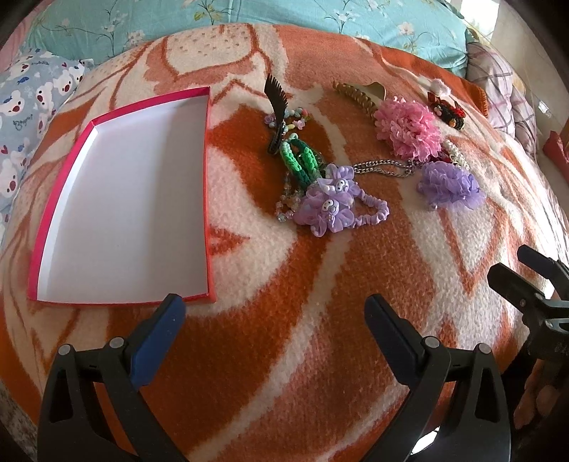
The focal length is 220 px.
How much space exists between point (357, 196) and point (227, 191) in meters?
0.128

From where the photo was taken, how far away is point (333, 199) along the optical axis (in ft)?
0.587

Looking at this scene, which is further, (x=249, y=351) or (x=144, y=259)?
(x=144, y=259)

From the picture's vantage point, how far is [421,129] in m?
0.203

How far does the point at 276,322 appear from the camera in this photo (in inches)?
6.11

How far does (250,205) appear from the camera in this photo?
205mm

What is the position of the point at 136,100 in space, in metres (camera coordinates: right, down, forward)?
(-0.245, -0.236, 0.281)

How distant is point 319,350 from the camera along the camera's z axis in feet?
0.473

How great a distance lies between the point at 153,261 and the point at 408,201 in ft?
0.812

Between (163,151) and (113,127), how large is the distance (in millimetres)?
139

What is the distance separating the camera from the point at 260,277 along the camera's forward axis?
17.2 centimetres

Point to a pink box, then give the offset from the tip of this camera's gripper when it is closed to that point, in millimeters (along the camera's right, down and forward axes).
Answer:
(160, 201), offset (-111, -65, 63)

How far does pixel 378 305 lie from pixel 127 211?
0.742ft

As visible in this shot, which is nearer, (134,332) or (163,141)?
(134,332)

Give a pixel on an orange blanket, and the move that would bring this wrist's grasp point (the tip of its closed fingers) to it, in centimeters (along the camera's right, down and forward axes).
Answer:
(285, 356), offset (0.9, 5.5, 1.0)

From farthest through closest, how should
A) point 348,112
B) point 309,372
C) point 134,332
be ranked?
point 348,112
point 309,372
point 134,332

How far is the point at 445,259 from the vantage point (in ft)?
0.503

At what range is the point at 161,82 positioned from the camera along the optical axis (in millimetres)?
297

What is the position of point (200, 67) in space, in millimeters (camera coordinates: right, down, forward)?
(-141, -317, 317)
